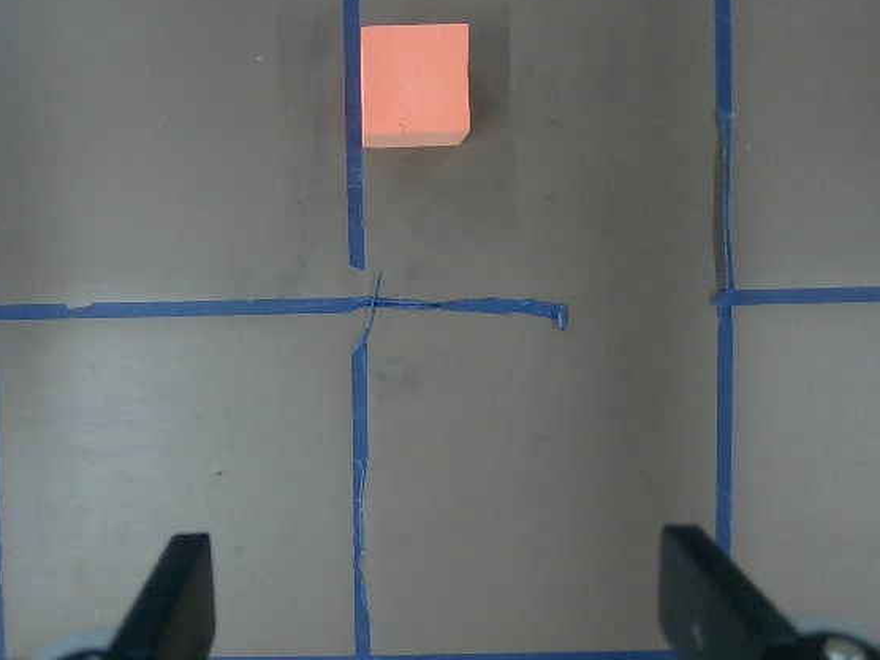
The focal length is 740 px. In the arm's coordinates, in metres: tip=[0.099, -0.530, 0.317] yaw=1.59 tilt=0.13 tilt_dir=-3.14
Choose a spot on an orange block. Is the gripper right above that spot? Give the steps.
Orange block: at (413, 67)
Spot straight below the gripper: (399, 382)
Error right in the image: about 0.011 m
Error up in the image: about 0.185 m
Image right, in the arm's axes = (cos(yaw), sin(yaw)) = (cos(1.59), sin(1.59)) = (-0.019, 1.000)
Image up, in the arm's axes = (-sin(yaw), cos(yaw)) = (-1.000, -0.019)
Move = error right * image right + error up * image up = 0.011 * (-0.019, 1.000) + 0.185 * (-1.000, -0.019) = (-0.185, 0.007) m
New position = tip + move = (0.099, -0.530) + (-0.185, 0.007) = (-0.086, -0.523) m
Distance to move = sqrt((-0.185)^2 + 0.007^2) = 0.185 m
Lined up (within 0.02 m)? 0.185 >= 0.02, so no
